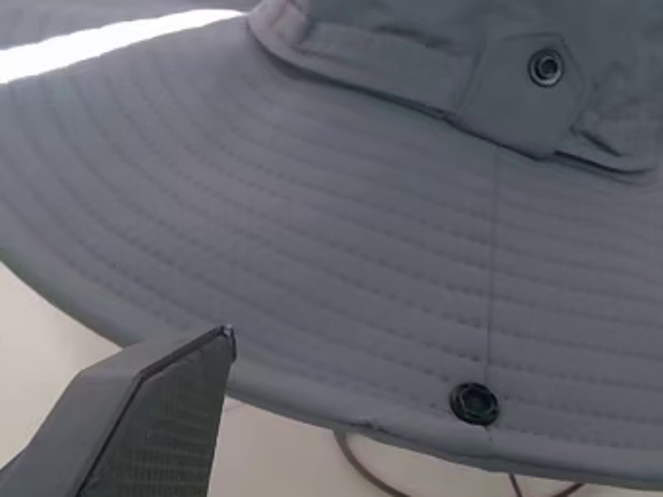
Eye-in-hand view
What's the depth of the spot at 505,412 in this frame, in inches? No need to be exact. 6 inches
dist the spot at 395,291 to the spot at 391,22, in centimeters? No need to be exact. 9 centimeters
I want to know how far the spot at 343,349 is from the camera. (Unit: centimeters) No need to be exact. 15 centimeters
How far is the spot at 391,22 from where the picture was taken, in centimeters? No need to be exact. 22 centimeters
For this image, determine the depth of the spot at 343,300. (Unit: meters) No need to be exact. 0.16 meters
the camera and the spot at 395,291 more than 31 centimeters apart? No
